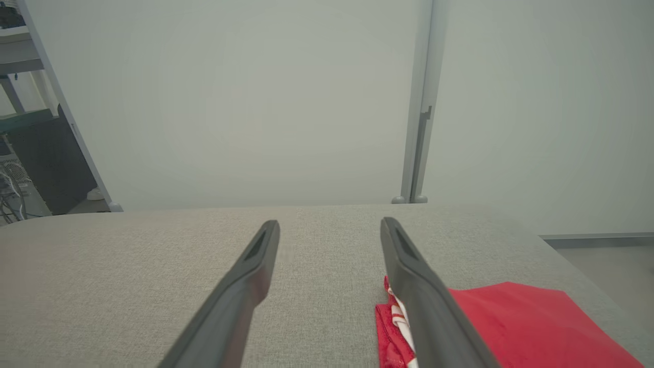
Q: What depth does the camera see the spot at pixel (157, 221) at?
A) 9.3 inches B) 18.1 inches
A: B)
Q: how far apart the spot at pixel (157, 221) and the spot at pixel (124, 189)
A) 18.4 inches B) 104.3 inches C) 58.5 inches D) 32.8 inches
A: A)
Q: How far would I have to move to get from the spot at pixel (242, 18) to the spot at pixel (599, 125) in a straight line?
A) 17.3 inches B) 38.1 inches
A: B)
